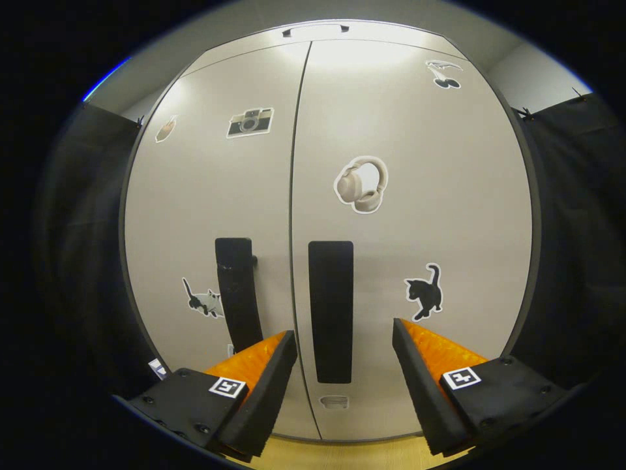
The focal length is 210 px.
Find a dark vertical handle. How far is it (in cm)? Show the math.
Position in the image: (329, 255)
Edge pixels: (311, 312), (353, 312)
Span in pixels = 353 - 311 = 42 px
True span ≈ 3.1 cm
Distance = focal length × true span / span in pixels = 210 × 3.1 / 42 = 15.5 cm
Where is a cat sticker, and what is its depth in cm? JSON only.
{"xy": [422, 289], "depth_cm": 18.0}
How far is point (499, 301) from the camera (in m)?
0.18
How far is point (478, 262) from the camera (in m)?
0.18
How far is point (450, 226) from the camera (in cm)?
17.6
